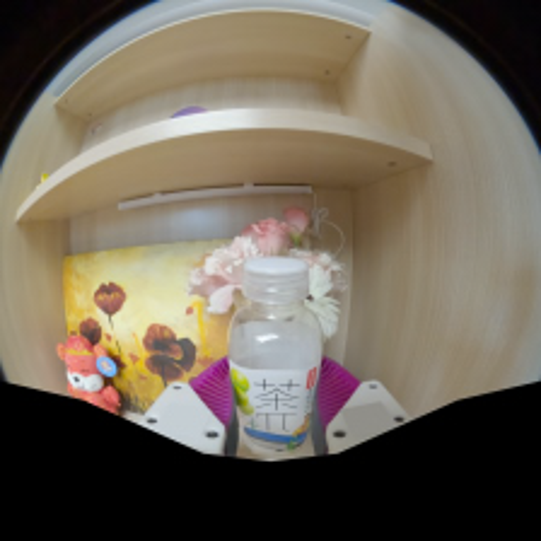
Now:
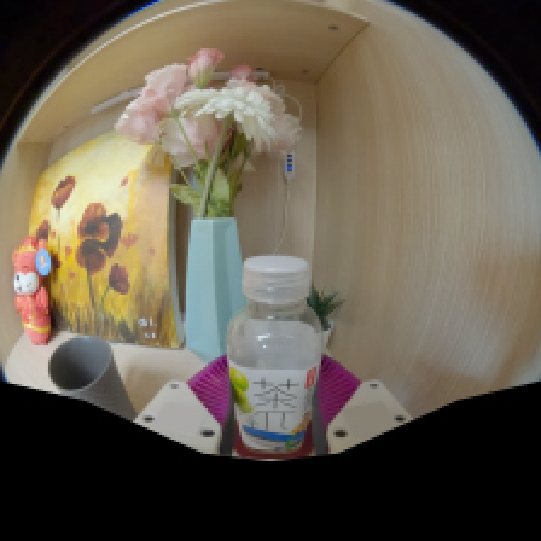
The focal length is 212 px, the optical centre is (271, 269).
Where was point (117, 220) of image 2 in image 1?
[189, 344]
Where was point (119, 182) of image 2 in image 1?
[184, 310]
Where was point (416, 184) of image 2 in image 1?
[421, 359]
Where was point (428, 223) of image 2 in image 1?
[421, 381]
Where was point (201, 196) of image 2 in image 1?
hidden
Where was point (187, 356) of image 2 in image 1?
hidden
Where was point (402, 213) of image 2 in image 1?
[410, 367]
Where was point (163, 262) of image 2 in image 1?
hidden
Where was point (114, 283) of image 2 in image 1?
hidden
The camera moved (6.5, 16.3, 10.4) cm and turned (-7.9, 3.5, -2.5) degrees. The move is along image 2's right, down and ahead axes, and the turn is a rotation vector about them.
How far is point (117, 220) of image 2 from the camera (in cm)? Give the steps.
Same point in image 1: (189, 344)
Lens distortion: too large to triangulate
Estimated depth ≈ 26.3 cm
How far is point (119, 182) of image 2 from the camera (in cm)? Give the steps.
Same point in image 1: (184, 310)
Lens distortion: too large to triangulate
Estimated depth ≈ 25.8 cm
